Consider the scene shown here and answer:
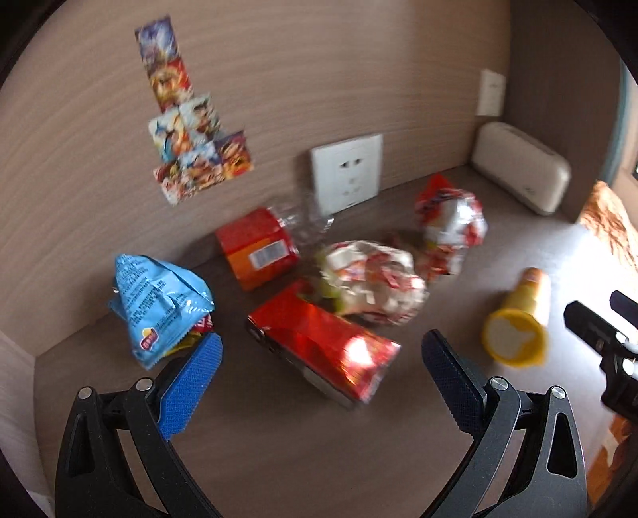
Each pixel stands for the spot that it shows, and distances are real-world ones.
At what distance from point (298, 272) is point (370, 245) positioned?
3.27 inches

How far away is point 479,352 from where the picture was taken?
160 millimetres

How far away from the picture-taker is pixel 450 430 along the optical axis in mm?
125

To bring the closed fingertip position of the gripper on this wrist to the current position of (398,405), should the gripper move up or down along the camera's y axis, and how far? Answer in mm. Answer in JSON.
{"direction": "down", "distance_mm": 61}

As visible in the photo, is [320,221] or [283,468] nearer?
[283,468]

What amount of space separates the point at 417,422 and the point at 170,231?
0.852 ft

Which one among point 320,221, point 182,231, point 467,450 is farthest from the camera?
point 320,221

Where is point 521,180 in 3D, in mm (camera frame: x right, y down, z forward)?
(308, -130, 263)

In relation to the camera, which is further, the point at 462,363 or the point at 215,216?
the point at 215,216

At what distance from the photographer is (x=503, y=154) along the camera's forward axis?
272 mm

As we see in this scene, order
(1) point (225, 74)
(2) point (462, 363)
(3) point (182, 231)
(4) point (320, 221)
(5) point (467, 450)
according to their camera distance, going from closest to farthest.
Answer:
(2) point (462, 363)
(5) point (467, 450)
(1) point (225, 74)
(3) point (182, 231)
(4) point (320, 221)

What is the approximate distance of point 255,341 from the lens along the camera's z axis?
0.609ft

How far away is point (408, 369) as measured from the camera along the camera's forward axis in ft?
0.529

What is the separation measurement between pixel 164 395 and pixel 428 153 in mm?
368

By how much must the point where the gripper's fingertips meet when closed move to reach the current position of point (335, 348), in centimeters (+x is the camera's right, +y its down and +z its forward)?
(0.9, 1.3, 0.6)

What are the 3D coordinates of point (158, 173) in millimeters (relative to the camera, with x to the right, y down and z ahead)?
(-132, -76, 161)

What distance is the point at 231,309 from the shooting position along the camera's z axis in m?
0.207

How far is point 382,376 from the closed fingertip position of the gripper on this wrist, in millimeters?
70

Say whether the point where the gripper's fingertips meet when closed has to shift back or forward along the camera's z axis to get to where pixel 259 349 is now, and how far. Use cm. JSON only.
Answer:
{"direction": "forward", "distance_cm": 5.1}

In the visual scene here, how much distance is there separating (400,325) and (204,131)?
0.726 feet

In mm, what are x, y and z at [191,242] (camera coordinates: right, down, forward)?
(-128, -24, 223)

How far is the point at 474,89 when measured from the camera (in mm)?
238

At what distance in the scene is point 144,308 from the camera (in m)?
0.146

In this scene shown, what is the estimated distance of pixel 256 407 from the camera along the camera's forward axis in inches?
5.95

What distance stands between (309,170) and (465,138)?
0.908 ft

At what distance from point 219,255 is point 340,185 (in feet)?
0.495
